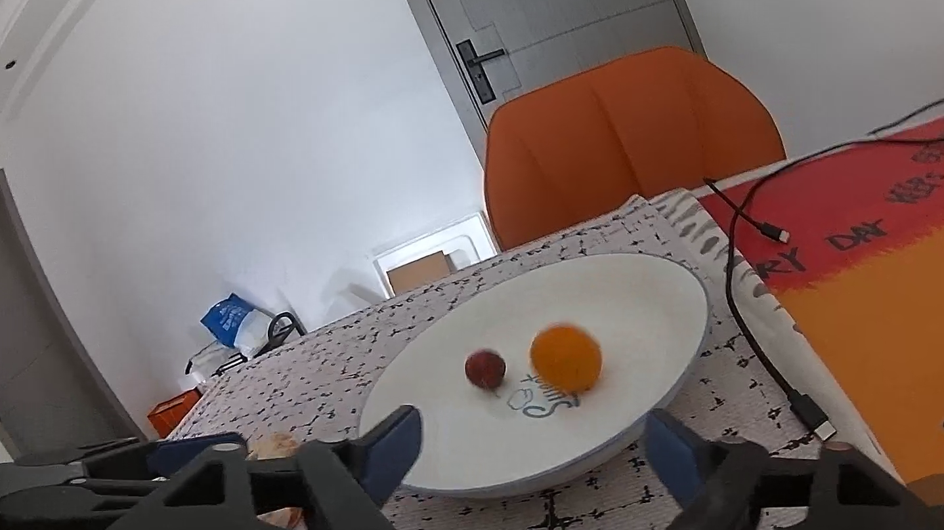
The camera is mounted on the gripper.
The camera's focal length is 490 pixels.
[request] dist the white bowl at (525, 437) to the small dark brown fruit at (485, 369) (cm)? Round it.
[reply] 6cm
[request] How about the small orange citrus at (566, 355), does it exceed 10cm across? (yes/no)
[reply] no
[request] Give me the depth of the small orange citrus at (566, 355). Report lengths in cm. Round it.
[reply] 26cm
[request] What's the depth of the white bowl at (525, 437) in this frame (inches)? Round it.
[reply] 10in
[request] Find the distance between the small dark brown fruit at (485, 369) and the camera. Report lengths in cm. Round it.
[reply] 29cm
